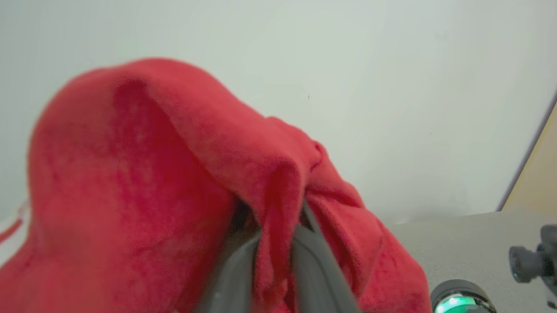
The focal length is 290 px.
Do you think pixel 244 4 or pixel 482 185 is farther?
pixel 482 185

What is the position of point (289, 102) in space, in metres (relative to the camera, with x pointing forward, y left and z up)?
(0.707, -0.026, 0.134)

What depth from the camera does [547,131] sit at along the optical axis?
1297mm

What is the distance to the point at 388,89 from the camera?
849 mm

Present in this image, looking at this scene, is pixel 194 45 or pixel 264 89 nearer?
pixel 194 45

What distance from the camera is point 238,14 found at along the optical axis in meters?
0.578

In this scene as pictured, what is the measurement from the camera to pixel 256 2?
58.7 cm

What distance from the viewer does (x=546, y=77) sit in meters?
1.283

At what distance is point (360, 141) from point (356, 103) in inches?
4.88

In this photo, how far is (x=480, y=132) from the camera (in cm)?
117.4

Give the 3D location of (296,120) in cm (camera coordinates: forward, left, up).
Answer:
(71.8, -4.6, 9.0)

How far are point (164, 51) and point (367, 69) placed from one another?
523 millimetres

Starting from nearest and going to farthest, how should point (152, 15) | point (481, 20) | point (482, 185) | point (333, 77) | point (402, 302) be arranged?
1. point (402, 302)
2. point (152, 15)
3. point (333, 77)
4. point (481, 20)
5. point (482, 185)

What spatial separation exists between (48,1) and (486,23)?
1.187 meters

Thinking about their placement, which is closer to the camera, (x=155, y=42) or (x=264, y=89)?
(x=155, y=42)

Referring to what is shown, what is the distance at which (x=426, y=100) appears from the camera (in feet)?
3.092

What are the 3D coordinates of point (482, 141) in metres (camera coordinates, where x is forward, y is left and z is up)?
(1.207, -0.851, 0.064)

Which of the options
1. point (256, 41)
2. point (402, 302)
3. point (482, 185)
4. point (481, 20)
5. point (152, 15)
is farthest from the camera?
point (482, 185)

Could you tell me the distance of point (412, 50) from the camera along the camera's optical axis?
0.840m

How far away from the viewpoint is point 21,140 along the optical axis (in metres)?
0.465

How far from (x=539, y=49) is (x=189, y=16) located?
1397 mm

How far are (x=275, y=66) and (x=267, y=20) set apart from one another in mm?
97

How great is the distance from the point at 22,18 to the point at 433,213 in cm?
141.2
